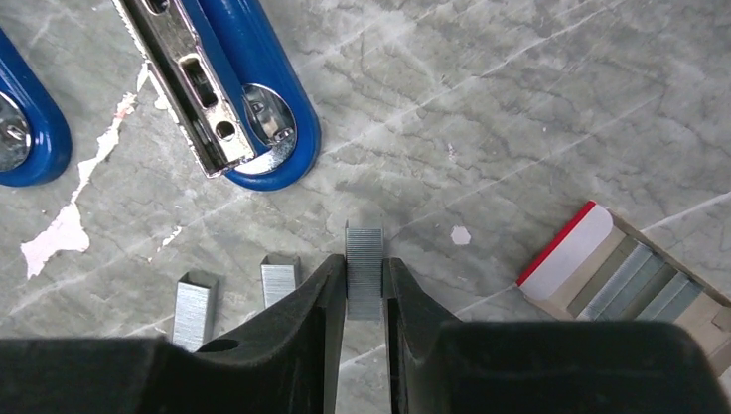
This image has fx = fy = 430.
What's the camera depth reading for the point at 347,23? [centimeters] 13.4 cm
What's the camera depth reading for the point at 150,186? [centimeters] 15.6 cm
What's the camera depth reading for the point at 317,101? [centimeters] 14.2 cm
What's the camera depth reading for the point at 654,185? [centimeters] 14.2 cm
What's the camera depth reading for the point at 96,21? [centimeters] 13.9 cm
What's the camera depth reading for the point at 60,104? [centimeters] 14.9 cm
Need depth of the point at 97,205 from the camera. [centimeters] 16.0 cm
